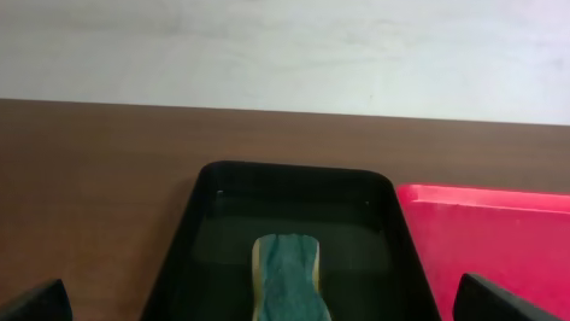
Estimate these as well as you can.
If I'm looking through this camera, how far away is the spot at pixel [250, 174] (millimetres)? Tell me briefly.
About 405 mm.
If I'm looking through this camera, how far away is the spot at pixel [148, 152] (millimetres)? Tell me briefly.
About 493 mm.
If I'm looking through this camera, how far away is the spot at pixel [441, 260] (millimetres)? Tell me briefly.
About 355 mm.
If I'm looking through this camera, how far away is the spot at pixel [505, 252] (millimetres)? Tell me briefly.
About 369 mm.
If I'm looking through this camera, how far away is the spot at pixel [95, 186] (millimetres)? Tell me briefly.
About 422 mm.
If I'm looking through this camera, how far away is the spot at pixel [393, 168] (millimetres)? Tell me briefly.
About 496 mm.
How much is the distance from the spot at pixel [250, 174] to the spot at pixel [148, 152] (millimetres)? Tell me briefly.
Close to 165 mm.
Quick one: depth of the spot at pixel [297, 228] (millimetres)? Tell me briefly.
It's about 376 mm away.
